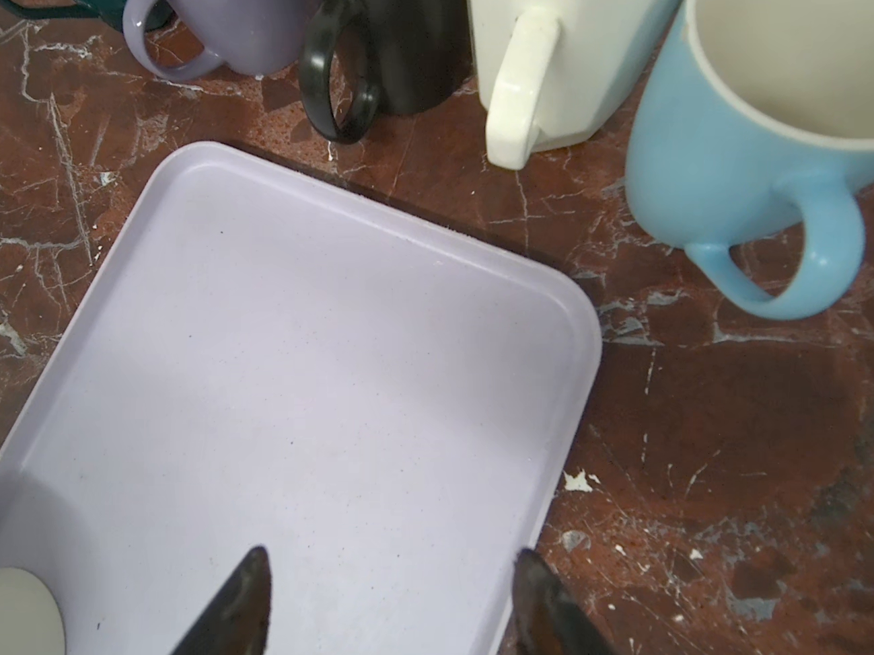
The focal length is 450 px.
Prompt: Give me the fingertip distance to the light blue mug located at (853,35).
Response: about 21.6 centimetres

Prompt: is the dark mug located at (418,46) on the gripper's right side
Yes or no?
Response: yes

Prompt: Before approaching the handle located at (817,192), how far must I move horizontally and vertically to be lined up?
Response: right by 12.1 centimetres; up by 5.8 centimetres

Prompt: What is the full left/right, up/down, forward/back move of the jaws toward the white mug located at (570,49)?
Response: right by 6.4 centimetres; up by 9.3 centimetres; forward by 12.2 centimetres

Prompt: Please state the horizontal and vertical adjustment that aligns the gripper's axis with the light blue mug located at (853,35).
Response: right by 15.6 centimetres; up by 9.7 centimetres

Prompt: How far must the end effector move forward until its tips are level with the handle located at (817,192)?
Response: about 6.7 centimetres

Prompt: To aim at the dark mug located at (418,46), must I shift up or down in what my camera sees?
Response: up

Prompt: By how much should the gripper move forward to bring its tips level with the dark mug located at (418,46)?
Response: about 19.3 centimetres

